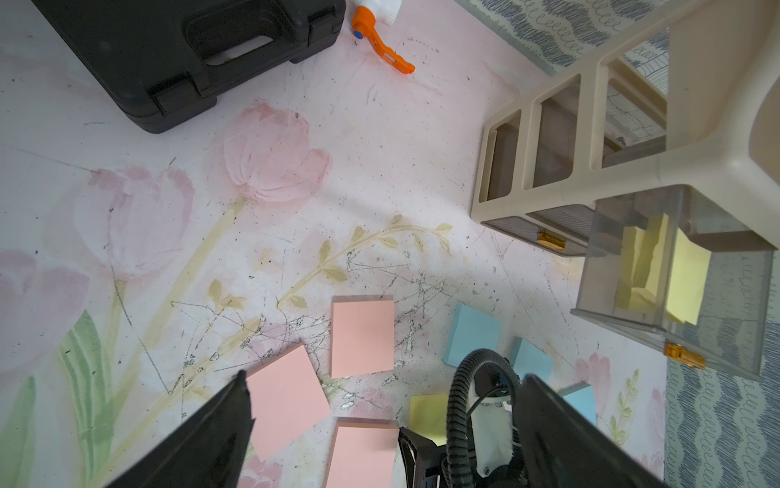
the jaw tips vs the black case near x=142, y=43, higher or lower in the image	lower
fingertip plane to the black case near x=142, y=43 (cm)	18.8
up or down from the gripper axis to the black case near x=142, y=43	up
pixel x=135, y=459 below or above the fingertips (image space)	below
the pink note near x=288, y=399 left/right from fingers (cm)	left 9.8
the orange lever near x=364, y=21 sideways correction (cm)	left 2.5
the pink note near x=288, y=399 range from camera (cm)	28.0
